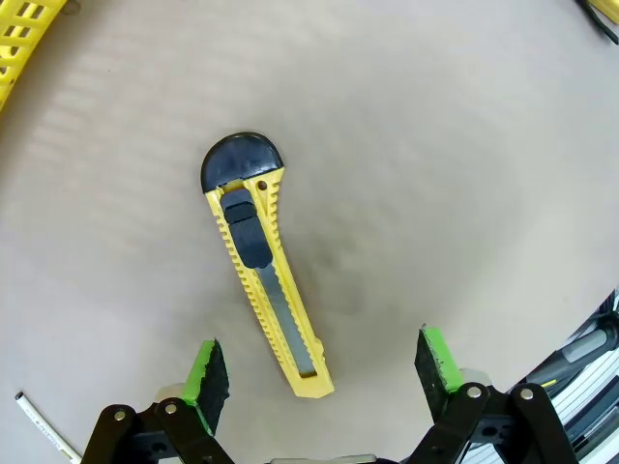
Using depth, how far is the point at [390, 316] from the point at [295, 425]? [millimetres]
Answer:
100
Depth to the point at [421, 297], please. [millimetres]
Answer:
175
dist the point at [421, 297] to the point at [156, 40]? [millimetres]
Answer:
184
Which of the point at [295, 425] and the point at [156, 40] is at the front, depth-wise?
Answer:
point at [156, 40]
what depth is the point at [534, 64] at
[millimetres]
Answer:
136
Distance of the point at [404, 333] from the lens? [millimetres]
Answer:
182
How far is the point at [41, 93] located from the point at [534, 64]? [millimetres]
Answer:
260
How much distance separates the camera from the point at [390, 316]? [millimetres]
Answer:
179
